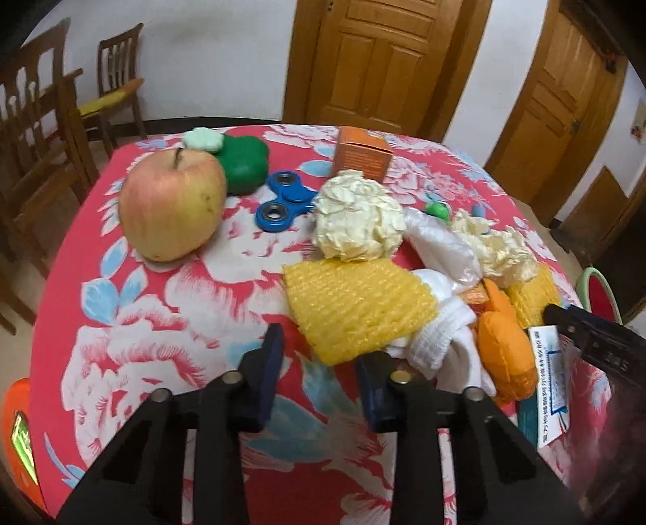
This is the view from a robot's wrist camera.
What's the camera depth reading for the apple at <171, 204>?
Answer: ~4.2 inches
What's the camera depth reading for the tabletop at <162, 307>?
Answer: ~5.0 inches
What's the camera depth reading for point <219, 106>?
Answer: ~48.5 inches
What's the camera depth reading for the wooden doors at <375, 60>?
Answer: ~43.5 inches
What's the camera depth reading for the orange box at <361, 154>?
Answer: ~7.1 inches
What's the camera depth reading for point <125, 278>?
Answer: ~5.2 inches
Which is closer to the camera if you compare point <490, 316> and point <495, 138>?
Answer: point <490, 316>
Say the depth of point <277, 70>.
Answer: ~41.0 inches
